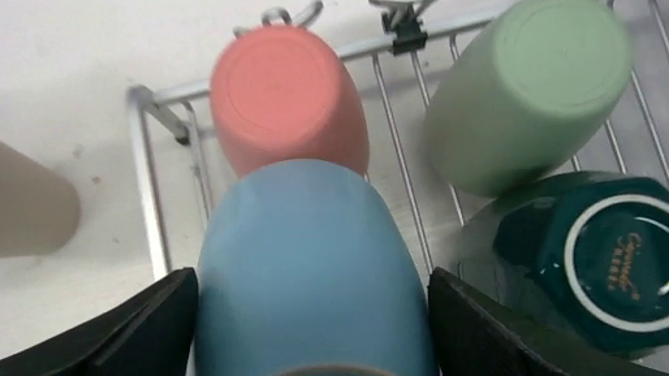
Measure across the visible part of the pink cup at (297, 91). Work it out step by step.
Physical size ≈ 6.0 cm
Endpoints: (210, 93), (357, 91)
Size in pixels = √((357 − 210)² + (93 − 91)²) = 147 px
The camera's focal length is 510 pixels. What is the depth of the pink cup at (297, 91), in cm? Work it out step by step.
Distance from the camera = focal length × physical size / size in pixels = 510 × 6.0 / 147 = 20.8 cm
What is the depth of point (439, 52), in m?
0.35
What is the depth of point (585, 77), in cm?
19.0
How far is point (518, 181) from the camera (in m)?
0.25
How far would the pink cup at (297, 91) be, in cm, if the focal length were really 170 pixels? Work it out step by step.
Distance from the camera = focal length × physical size / size in pixels = 170 × 6.0 / 147 = 6.9 cm
